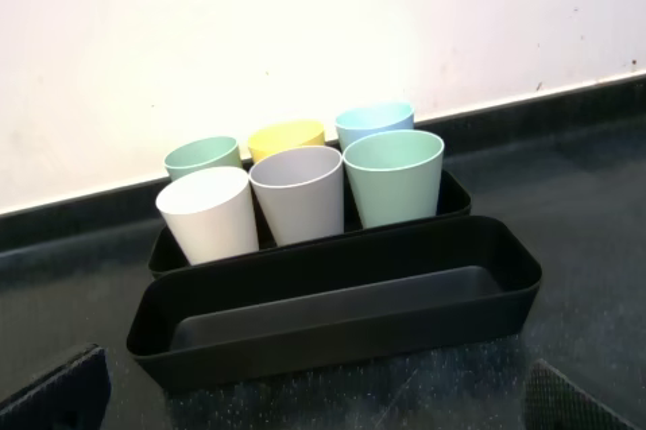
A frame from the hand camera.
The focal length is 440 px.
Operator: Hey, which is nearer the camera, the yellow plastic cup or the black tray @ (414, 287)?
a) the black tray
b) the yellow plastic cup
Robot: a
Operator: How long is the black tray @ (414, 287) physically?
a) 517 mm
b) 268 mm
c) 139 mm
d) 72 mm
Robot: b
